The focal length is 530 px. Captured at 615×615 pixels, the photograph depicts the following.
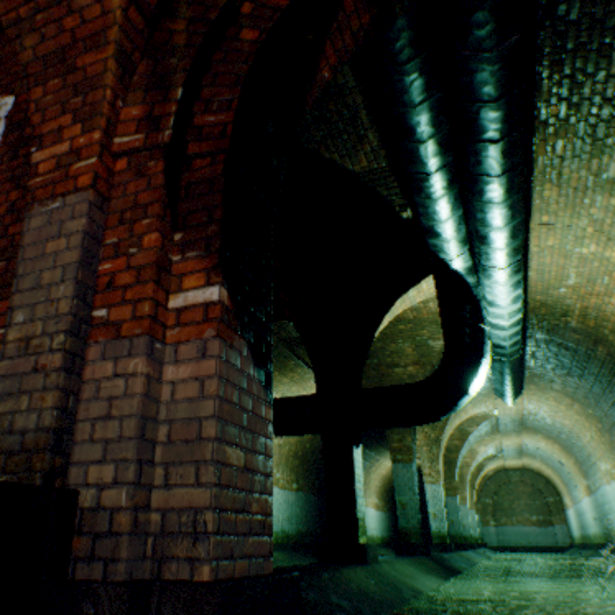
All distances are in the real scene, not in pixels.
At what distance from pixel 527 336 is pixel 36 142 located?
11116 mm

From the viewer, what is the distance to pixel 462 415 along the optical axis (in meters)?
17.2

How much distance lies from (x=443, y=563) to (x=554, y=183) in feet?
25.0

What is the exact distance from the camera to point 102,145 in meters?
2.87

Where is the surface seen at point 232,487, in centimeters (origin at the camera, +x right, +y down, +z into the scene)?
(-34, 80, 233)

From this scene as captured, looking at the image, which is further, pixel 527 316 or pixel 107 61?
pixel 527 316

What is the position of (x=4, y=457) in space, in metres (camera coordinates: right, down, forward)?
(-1.38, 0.68, 2.29)

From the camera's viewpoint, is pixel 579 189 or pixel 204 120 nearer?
pixel 204 120

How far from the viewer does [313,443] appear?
19.5m

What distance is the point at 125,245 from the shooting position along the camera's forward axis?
8.68 ft

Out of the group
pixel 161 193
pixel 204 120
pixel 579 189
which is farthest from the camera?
pixel 579 189

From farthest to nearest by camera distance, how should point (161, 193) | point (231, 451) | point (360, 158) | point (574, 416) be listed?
1. point (574, 416)
2. point (360, 158)
3. point (161, 193)
4. point (231, 451)

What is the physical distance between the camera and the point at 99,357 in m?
2.42

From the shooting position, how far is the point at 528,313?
35.3ft

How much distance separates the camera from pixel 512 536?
32590mm

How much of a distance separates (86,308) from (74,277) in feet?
0.55

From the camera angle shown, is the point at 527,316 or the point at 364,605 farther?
the point at 527,316

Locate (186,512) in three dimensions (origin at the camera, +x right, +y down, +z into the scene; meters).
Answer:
(-0.51, 0.85, 2.16)

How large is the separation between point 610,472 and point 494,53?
1523 centimetres

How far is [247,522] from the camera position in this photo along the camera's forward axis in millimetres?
2416

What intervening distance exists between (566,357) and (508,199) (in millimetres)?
8136

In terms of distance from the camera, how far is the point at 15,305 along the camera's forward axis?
2629 mm

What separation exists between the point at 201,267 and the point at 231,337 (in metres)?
0.39
